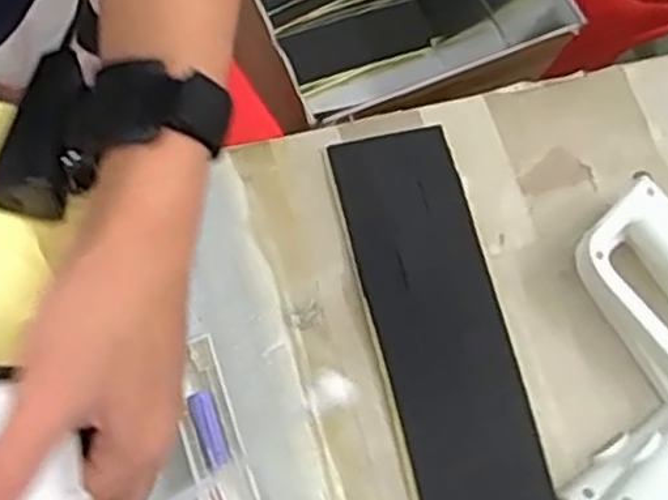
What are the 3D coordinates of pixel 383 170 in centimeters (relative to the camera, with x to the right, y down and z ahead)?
(3.7, -6.5, 70.1)

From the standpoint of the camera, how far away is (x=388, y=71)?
148.4 centimetres

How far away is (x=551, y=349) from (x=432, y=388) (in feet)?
0.30

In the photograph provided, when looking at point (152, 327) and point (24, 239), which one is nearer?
point (152, 327)

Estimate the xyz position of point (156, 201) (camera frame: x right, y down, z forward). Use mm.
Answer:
(-67, -18, 322)

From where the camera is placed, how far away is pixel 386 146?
0.70m

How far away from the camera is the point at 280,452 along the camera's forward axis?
2.051ft

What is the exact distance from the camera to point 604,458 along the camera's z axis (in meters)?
0.64

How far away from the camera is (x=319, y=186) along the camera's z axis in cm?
68.8

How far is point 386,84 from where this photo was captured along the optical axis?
4.869 ft

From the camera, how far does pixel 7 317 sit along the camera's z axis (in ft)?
1.19

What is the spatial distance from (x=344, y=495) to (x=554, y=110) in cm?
35.2

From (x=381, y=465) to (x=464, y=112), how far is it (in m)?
0.28

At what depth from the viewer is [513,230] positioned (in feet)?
2.31

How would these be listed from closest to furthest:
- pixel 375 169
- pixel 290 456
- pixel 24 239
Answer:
pixel 24 239
pixel 290 456
pixel 375 169

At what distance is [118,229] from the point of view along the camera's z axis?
31.6cm

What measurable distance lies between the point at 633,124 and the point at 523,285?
17.8 centimetres

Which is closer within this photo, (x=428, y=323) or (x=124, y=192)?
(x=124, y=192)

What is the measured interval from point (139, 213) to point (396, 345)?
371 mm

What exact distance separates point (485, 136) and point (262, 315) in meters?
0.24

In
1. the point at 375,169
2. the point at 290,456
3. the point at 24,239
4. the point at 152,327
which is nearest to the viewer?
the point at 152,327

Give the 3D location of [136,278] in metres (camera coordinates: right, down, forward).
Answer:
(-0.072, 0.010, 0.316)

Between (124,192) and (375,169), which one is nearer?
(124,192)
